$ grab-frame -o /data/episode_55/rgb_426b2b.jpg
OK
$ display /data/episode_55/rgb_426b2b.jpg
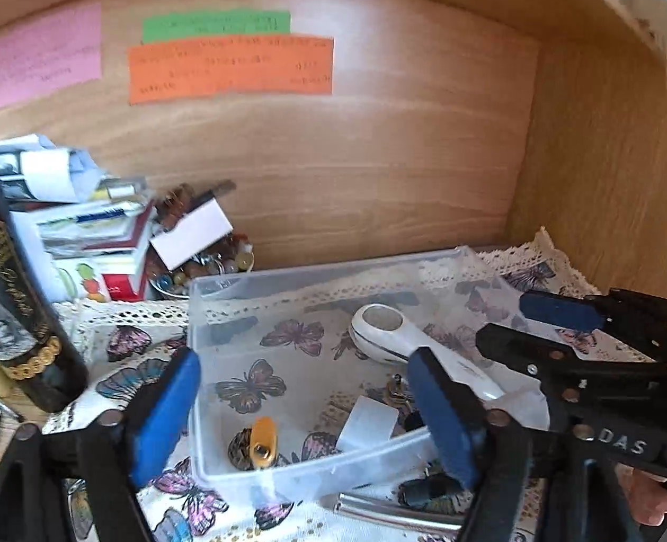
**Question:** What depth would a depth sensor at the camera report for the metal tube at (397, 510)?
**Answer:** 159 millimetres

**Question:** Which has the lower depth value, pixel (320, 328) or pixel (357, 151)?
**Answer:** Pixel (320, 328)

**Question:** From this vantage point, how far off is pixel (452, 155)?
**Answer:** 389 millimetres

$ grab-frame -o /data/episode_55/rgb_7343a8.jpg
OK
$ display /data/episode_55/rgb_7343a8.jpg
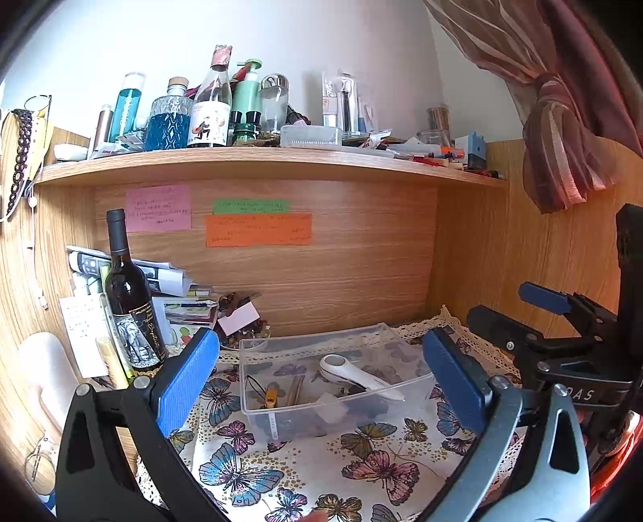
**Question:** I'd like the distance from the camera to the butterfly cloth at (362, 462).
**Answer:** 218 millimetres

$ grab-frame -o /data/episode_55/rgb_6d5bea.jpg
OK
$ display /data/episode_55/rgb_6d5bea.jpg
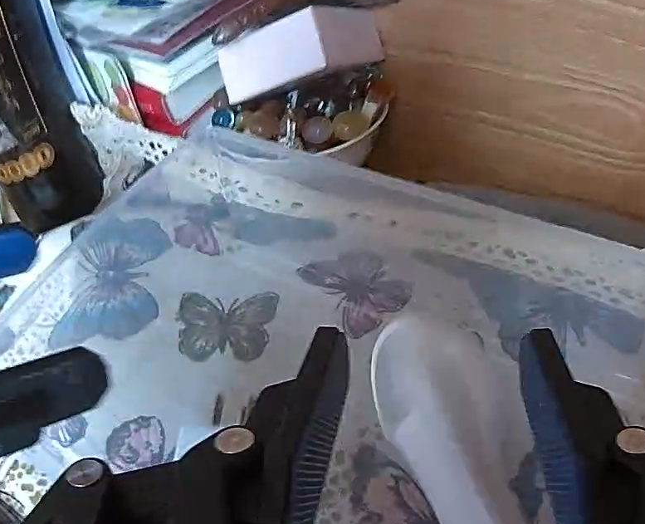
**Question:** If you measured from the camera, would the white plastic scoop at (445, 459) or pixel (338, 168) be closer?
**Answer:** The white plastic scoop at (445, 459)

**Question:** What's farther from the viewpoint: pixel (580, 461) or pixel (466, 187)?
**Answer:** Pixel (466, 187)

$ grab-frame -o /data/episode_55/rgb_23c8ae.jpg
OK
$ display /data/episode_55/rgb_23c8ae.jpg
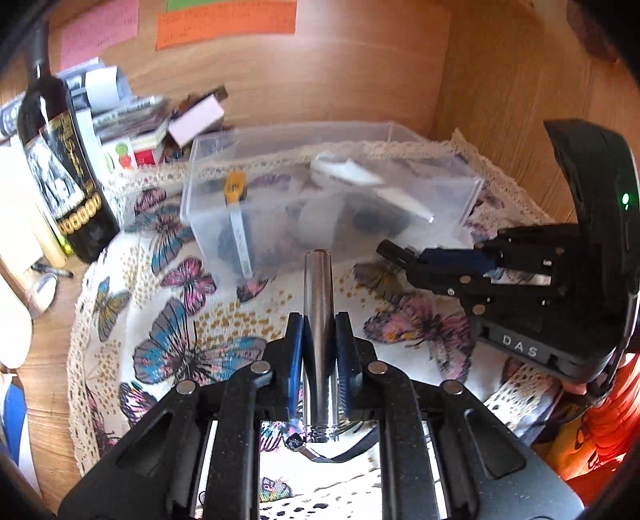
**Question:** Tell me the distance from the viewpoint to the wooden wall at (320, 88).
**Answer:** 334 millimetres

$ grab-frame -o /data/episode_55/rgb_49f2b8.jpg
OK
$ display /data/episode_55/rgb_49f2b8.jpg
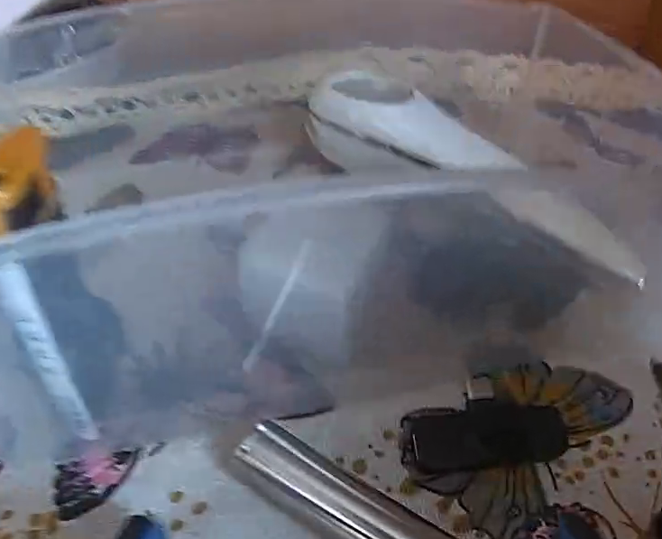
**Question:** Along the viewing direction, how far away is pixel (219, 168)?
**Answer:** 232 millimetres

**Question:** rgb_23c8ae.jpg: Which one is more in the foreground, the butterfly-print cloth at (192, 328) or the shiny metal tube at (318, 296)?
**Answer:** The shiny metal tube

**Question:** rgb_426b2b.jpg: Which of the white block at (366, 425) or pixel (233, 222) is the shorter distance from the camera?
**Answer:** The white block at (366, 425)

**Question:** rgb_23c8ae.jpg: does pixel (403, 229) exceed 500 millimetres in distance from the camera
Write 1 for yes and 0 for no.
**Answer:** 0

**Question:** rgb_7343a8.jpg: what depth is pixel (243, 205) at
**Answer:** 437 millimetres

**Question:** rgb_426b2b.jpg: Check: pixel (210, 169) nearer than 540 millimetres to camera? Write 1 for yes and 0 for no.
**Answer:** 1

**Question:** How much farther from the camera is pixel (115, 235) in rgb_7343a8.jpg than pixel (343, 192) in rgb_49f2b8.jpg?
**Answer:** 139 millimetres

